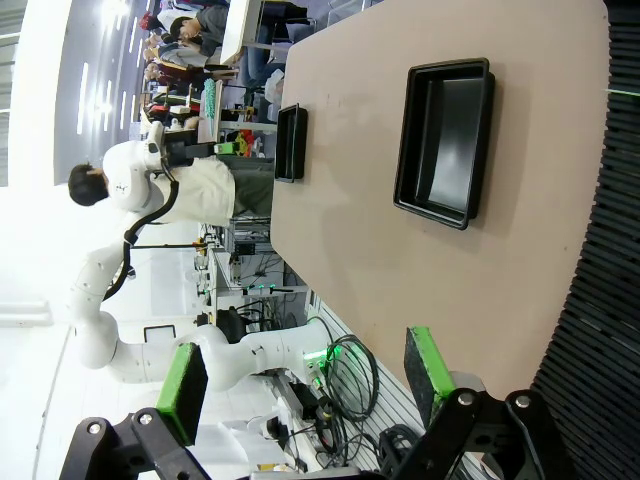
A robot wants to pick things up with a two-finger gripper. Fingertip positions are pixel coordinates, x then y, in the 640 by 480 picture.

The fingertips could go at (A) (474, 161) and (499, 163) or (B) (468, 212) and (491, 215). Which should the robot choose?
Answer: A

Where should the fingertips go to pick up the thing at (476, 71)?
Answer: [[459, 95], [467, 47]]

